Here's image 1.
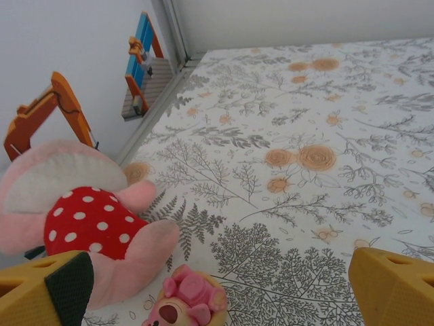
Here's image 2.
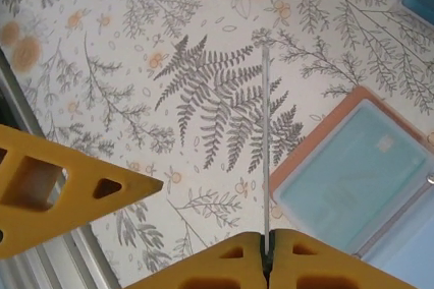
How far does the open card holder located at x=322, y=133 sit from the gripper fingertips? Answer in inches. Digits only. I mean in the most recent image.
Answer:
7.9
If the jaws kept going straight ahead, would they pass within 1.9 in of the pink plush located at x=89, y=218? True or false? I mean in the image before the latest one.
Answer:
false
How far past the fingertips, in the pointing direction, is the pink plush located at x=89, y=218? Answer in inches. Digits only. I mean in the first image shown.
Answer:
4.1
